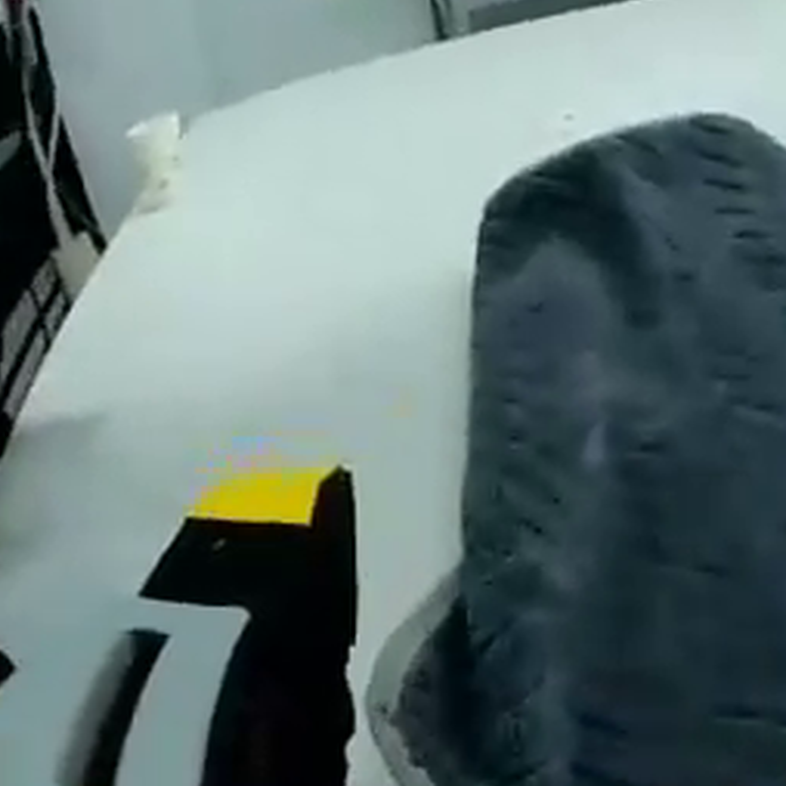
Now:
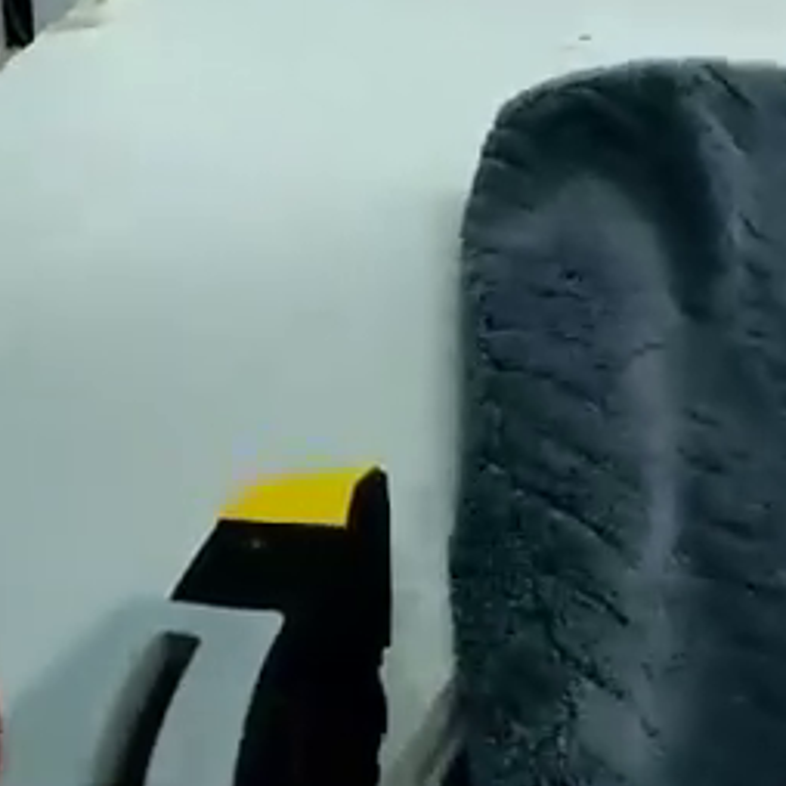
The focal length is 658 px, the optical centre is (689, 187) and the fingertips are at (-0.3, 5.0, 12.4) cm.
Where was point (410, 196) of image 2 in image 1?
[435, 281]
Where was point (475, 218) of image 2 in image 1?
[475, 285]
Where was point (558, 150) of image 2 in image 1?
[533, 220]
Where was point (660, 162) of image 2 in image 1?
[599, 212]
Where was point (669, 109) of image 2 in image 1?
[594, 175]
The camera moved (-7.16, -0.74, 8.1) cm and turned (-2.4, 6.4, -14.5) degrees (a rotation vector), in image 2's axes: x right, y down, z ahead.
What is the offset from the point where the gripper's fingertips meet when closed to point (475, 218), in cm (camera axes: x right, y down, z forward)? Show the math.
Match in image 1: (475, 285)
Lens distortion: small
Corrected for the turn = (475, 285) rotated by (2.4, -6.4, 14.5) degrees = (377, 193)
Shift in x = 377 - 475 = -98 px
Pixels from centre = 377 - 689 = -312 px
Depth = (focal length * move right - pixels from centre * move ahead) / shift = (658 * (-7.16) - (-312) * 8.1) / (-98) = (-4711.28 - (-2527.2)) / (-98) = -2184.08 / (-98) = 22.3 cm
Right of the camera: about -7.5 cm
Down from the camera: about 1.1 cm
From the fingertips = (right, down, depth) - fingertips = (-7.5, 1.1, 22.3) - (-0.3, 5.0, 12.4) = (-7.2, -3.9, 9.9) cm
Is that point where the fingertips would close? no
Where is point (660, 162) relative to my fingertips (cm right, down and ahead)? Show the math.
Match in image 1: (599, 212)
Lens distortion: small
Corrected for the turn = (599, 212) rotated by (2.4, -6.4, 14.5) degrees = (523, 152)
Shift in x = 523 - 660 = -137 px
Pixels from centre = 523 - 689 = -166 px
Depth = (focal length * move right - pixels from centre * move ahead) / shift = (658 * (-7.16) - (-166) * 8.1) / (-137) = (-4711.28 - (-1344.6)) / (-137) = -3366.68 / (-137) = 24.6 cm
Right of the camera = (x - centre x) * depth / focal length = (660 - 689) * 24.6 / 658 = -1.1 cm
Down from the camera = (y - centre y) * depth / focal length = (162 - 187) * 24.6 / 658 = -0.9 cm
From the fingertips = (right, down, depth) - fingertips = (-1.1, -0.9, 24.6) - (-0.3, 5.0, 12.4) = (-0.8, -5.9, 12.2) cm
Is that point where the fingertips would close? no
